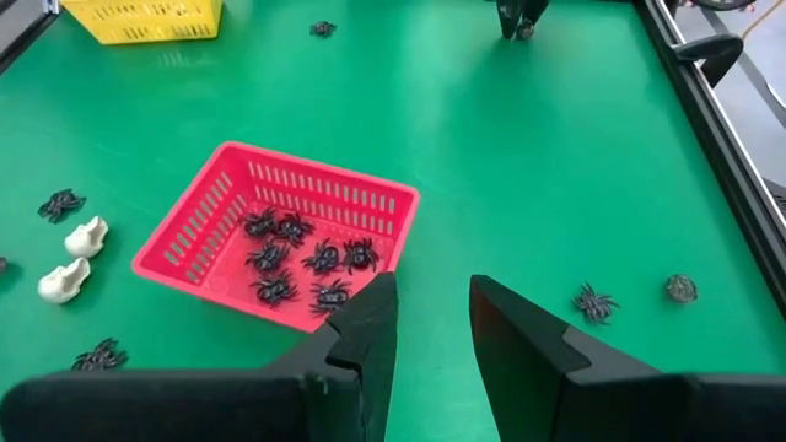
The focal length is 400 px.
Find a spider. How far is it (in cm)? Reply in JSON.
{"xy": [595, 301], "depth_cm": 29.7}
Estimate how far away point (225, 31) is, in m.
0.477
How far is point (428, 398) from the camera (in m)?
0.257
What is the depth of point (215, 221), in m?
0.295
